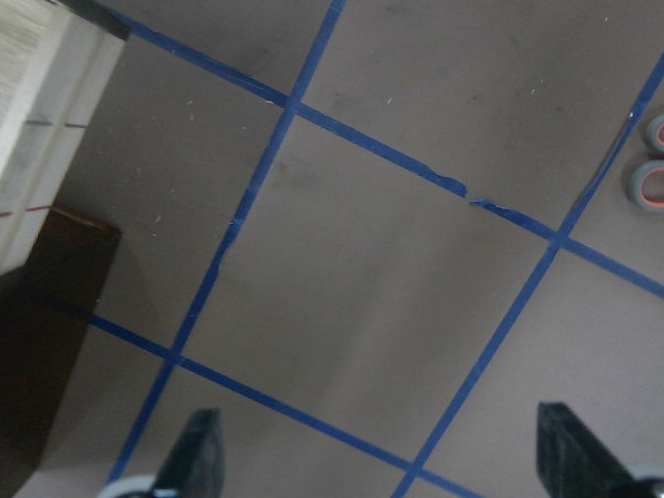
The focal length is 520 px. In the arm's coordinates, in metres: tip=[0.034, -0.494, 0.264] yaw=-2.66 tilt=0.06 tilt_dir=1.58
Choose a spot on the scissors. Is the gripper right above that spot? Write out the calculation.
Scissors: pixel (658, 129)
Going straight down, the gripper lands at: (363, 253)
Error right in the image ≈ 0.224 m
Error up in the image ≈ 0.093 m
Image right, in the arm's axes = (cos(yaw), sin(yaw)) = (cos(-2.66), sin(-2.66)) = (-0.886, -0.463)
Image up, in the arm's axes = (-sin(yaw), cos(yaw)) = (0.463, -0.886)
Move = error right * image right + error up * image up = 0.224 * (-0.886, -0.463) + 0.093 * (0.463, -0.886) = (-0.155, -0.186) m
Goal = tip + move = (0.034, -0.494) + (-0.155, -0.186) = (-0.121, -0.680) m
Distance to move = sqrt((-0.155)^2 + (-0.186)^2) = 0.242 m
Lined up (within 0.02 m)? 0.242 >= 0.02, so no
